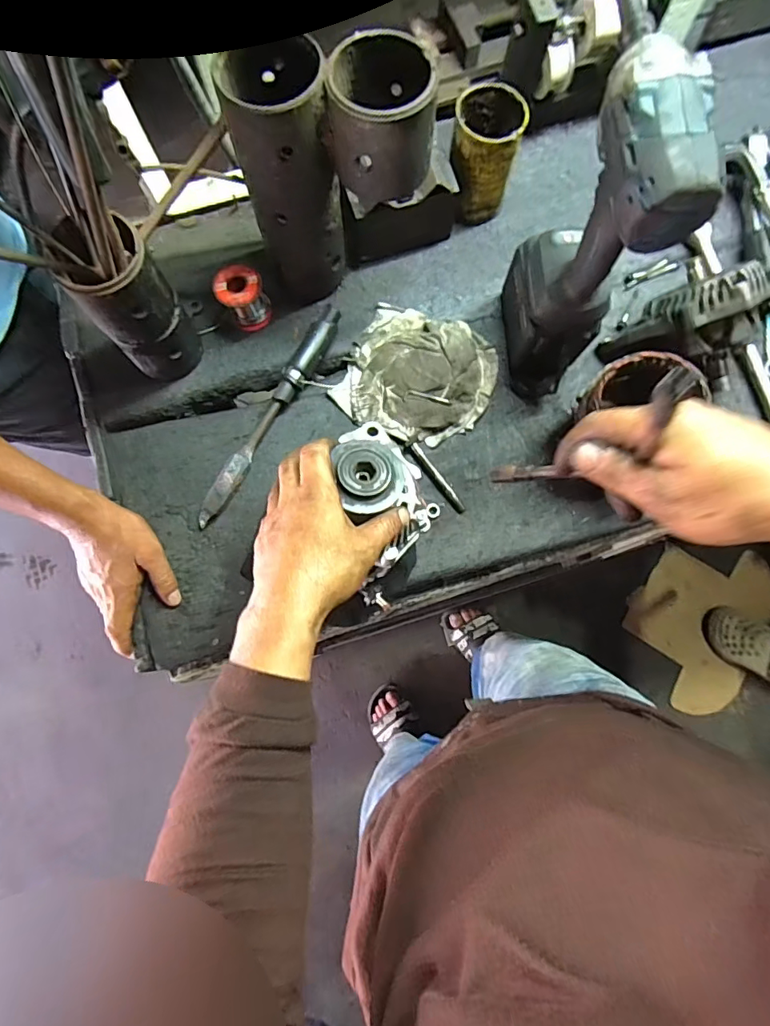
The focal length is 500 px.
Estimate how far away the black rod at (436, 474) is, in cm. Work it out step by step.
Opposite edges: (411, 444), (463, 513)
Actual size across the line of sight ≈ 10.0 cm
Size in pixels = √((463 - 411)² + (513 - 444)²) = 86 px
Depth = focal length × actual size / size in pixels = 500 × 10.0 / 86 = 58.1 cm
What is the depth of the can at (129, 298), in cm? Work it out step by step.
Opposite edges: (69, 220), (171, 382)
Actual size across the line of sight ≈ 19.4 cm
Size in pixels = √((171 - 69)² + (382 - 220)²) = 191 px
Depth = focal length × actual size / size in pixels = 500 × 19.4 / 191 = 50.8 cm
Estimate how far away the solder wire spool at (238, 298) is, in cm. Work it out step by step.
Opposite edges: (229, 265), (255, 332)
Actual size across the line of sight ≈ 8.3 cm
Size in pixels = √((255 - 229)² + (332 - 265)²) = 72 px
Depth = focal length × actual size / size in pixels = 500 × 8.3 / 72 = 57.6 cm
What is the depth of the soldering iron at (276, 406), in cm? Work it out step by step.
Opposite edges: (338, 309), (200, 529)
Actual size across the line of sight ≈ 29.4 cm
Size in pixels = √((338 - 200)² + (529 - 309)²) = 260 px
Depth = focal length × actual size / size in pixels = 500 × 29.4 / 260 = 56.5 cm
